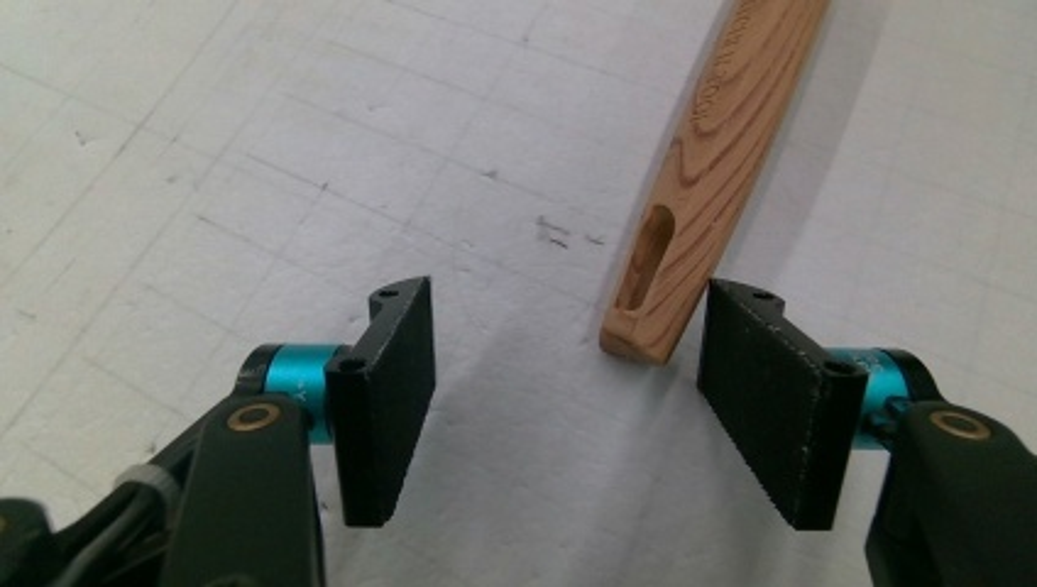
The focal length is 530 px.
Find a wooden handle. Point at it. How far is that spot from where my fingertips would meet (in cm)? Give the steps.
Where the fingertips would meet: at (564, 328), depth ≈ 11.4 cm
Wooden handle: at (737, 106), depth ≈ 10.9 cm
Ahead = object depth - fingertip depth = 10.9 - 11.4 = -0.5 cm
Right of the fingertips ≈ 3.5 cm
Down from the fingertips ≈ -4.6 cm
Distance = sqrt(ahead^2 + right^2 + down^2) = sqrt((-0.5)^2 + 3.5^2 + (-4.6)^2) = 5.8 cm
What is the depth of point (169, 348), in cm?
11.6
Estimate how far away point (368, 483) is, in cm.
7.1
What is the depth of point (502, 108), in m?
0.135
